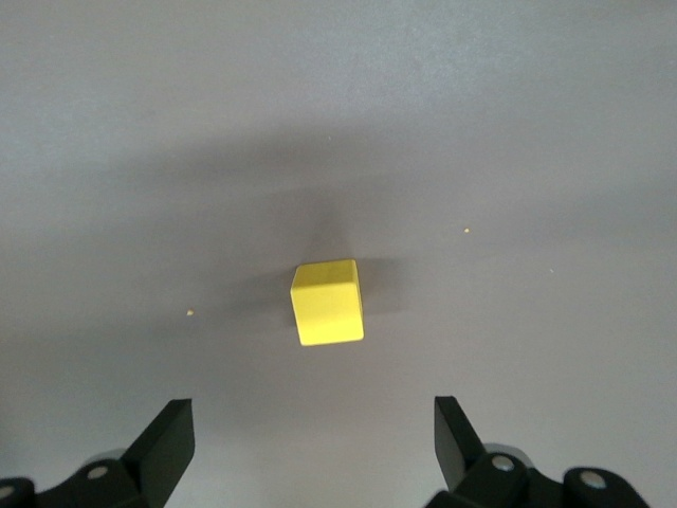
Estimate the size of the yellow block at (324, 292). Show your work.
Physical size ≈ 6.7 cm
Endpoints: (321, 261), (331, 343)
Apparent size = sqrt((331 - 321)^2 + (343 - 261)^2) = 83 px
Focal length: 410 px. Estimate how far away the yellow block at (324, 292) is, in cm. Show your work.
Depth = focal length * physical size / apparent size = 410 * 6.7 / 83 = 33.1 cm
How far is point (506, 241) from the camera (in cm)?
33.2
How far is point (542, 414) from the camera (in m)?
0.391
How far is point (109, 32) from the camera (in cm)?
28.6
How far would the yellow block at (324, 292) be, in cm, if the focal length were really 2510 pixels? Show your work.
Depth = focal length * physical size / apparent size = 2510 * 6.7 / 83 = 202.6 cm
